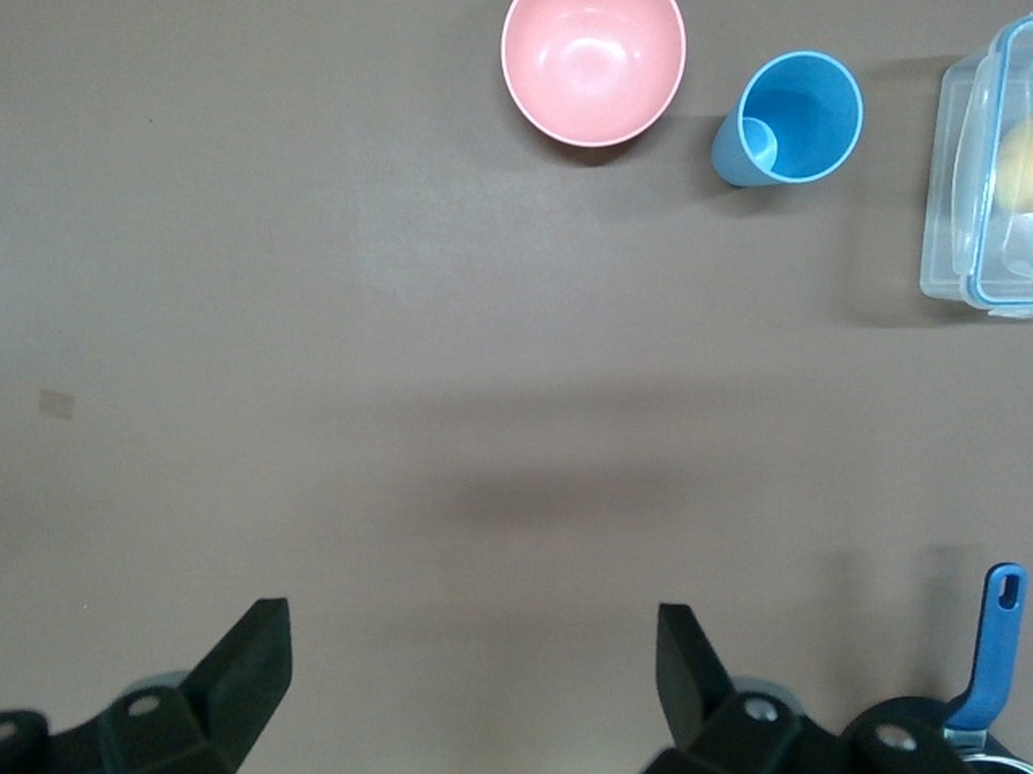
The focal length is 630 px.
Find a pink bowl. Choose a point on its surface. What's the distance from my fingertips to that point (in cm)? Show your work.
Where the fingertips would meet: pixel (479, 616), depth ~ 16.4 cm
Pink bowl: pixel (593, 68), depth ~ 49.3 cm
Forward = object depth - fingertip depth = 49.3 - 16.4 = 32.9 cm
Right of the fingertips ~ 6.8 cm
Down from the fingertips ~ -31.5 cm
Total distance = sqrt(forward**2 + right**2 + down**2) = sqrt(32.9**2 + 6.8**2 + (-31.5)**2) = 46.1 cm
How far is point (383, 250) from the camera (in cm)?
52.7
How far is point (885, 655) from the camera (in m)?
0.59
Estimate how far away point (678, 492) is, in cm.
56.5
